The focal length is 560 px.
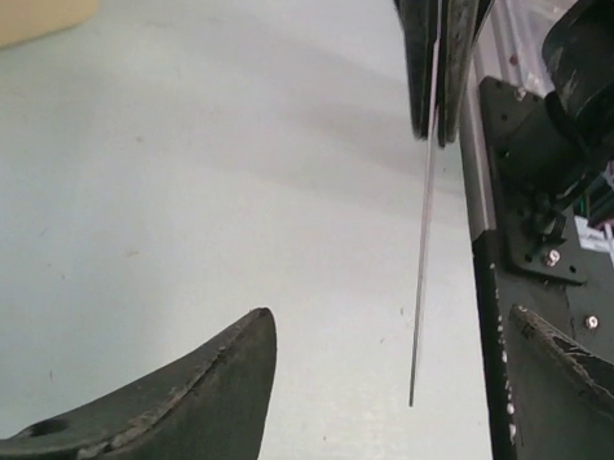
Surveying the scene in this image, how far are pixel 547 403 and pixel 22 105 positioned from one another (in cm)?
32.3

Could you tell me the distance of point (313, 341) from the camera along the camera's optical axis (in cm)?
30.6

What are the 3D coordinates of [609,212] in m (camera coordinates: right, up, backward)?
(0.259, 0.016, -0.443)

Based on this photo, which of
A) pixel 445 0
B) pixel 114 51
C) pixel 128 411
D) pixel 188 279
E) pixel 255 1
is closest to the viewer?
pixel 128 411

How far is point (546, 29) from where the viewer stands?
0.567m

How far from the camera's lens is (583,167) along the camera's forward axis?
1.226 feet

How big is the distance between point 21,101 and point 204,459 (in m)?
0.296

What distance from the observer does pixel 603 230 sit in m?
0.432

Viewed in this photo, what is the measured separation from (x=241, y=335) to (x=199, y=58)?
309 millimetres

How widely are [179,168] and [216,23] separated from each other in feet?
0.444

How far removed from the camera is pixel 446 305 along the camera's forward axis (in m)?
0.345

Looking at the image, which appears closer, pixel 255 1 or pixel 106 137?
pixel 106 137

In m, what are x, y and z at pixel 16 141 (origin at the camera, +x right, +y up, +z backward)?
(-0.150, 0.046, -0.320)

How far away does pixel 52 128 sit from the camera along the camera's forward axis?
331 millimetres

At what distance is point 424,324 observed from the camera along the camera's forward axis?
1.091 feet

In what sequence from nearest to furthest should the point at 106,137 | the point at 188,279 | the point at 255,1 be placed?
the point at 188,279
the point at 106,137
the point at 255,1

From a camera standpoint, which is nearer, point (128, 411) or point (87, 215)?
point (128, 411)

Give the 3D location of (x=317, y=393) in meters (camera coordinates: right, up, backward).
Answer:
(0.006, -0.086, -0.291)

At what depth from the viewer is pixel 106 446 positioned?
0.066 metres

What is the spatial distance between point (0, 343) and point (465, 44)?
236 millimetres

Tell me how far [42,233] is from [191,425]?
0.773ft

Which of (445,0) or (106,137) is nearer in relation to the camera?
(445,0)

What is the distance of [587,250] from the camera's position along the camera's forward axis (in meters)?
0.407
